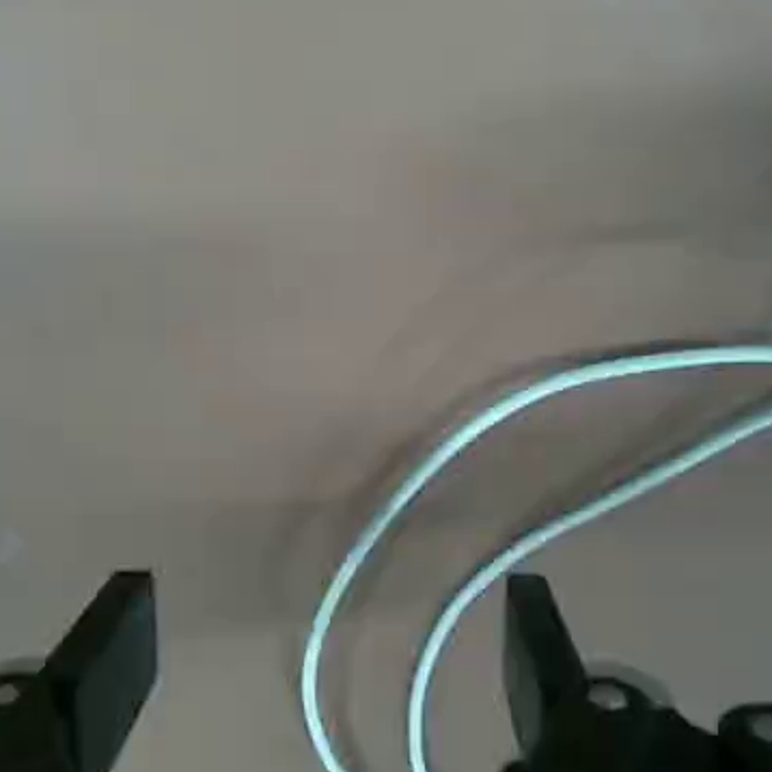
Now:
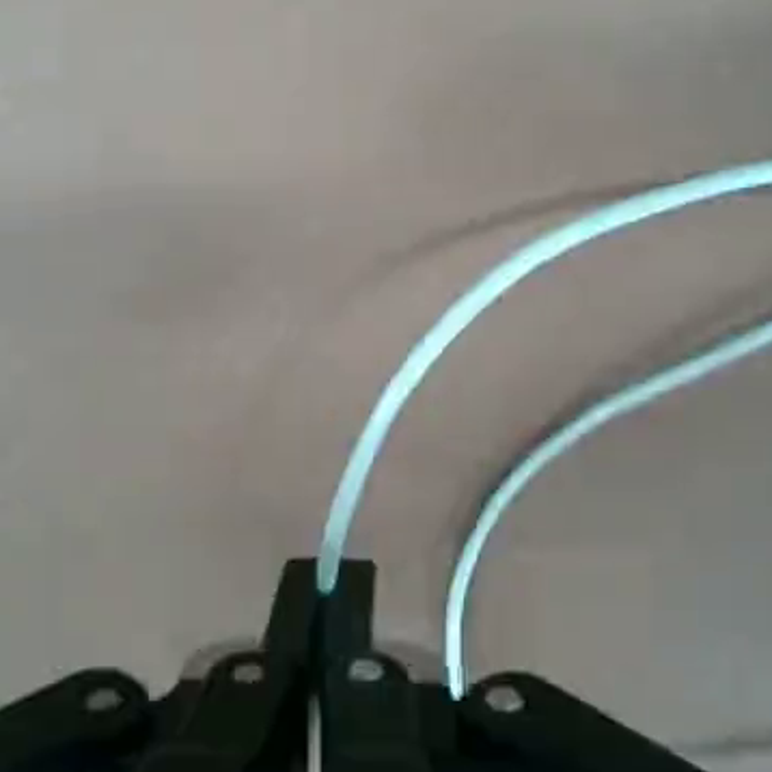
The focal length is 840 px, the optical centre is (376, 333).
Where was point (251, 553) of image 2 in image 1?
[197, 653]
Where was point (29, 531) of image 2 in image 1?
out of view
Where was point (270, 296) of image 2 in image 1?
[224, 426]
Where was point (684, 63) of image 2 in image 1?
[587, 244]
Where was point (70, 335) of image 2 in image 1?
[39, 454]
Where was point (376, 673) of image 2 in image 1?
on the gripper
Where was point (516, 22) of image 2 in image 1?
[446, 205]
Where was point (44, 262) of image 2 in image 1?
[19, 389]
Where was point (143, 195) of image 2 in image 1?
[113, 335]
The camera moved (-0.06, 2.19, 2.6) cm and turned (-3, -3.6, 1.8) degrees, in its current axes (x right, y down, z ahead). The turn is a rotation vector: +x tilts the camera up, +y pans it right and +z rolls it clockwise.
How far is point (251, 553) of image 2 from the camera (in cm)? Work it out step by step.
Same point in image 1: (197, 653)
Lens distortion: small
With the camera's turn undone = (197, 653) rotated by (3, 3.6, -1.8) degrees = (263, 605)
Parallax in y = 605 - 553 = 52 px
Pixels from centre = 605 - 333 = 272 px
Depth = (focal length * move down - pixels from centre * move ahead) / parallax = (840 * 2.19 - 272 * 2.6) / 52 = (1839.6 - 707.2) / 52 = 1132.4 / 52 = 21.8 cm
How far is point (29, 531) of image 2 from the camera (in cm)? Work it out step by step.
Same point in image 1: out of view, so can't triangulate
Depth by eye: about 21.1 cm
